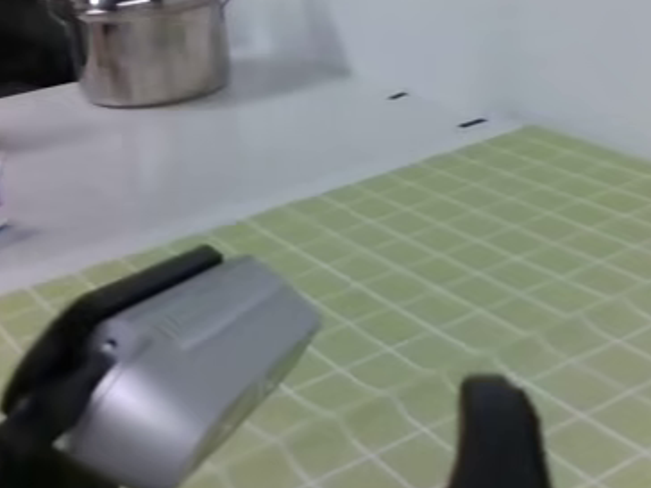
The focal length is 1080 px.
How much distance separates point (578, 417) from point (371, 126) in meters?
0.577

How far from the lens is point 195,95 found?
129.4cm

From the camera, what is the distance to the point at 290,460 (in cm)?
60.7

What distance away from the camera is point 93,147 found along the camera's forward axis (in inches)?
45.39

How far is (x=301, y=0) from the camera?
1383 mm

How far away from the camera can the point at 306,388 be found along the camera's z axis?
0.676 metres

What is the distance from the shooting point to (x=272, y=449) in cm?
61.9

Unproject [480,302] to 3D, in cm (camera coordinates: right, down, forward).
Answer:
(10.9, 4.1, 76.3)

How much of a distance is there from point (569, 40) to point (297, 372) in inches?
19.76

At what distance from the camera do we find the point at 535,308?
749 millimetres

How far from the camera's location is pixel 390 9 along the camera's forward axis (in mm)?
1238

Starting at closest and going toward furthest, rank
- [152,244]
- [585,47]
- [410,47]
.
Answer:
[152,244] < [585,47] < [410,47]

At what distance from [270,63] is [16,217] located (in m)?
0.517

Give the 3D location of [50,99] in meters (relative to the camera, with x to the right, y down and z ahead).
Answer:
(-0.336, -0.178, 1.336)

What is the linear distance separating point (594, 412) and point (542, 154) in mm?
439

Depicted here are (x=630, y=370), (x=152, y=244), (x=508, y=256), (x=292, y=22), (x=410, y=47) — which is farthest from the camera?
(x=292, y=22)

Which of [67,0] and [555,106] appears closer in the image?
[555,106]

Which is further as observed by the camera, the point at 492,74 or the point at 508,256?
the point at 492,74

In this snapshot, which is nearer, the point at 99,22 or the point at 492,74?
the point at 492,74

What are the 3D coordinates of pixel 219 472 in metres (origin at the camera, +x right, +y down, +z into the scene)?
(-0.059, 0.126, 0.603)

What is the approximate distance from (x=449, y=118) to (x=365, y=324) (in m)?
0.462

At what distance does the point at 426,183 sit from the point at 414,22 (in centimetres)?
29.9

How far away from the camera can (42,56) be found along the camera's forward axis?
1.792 m
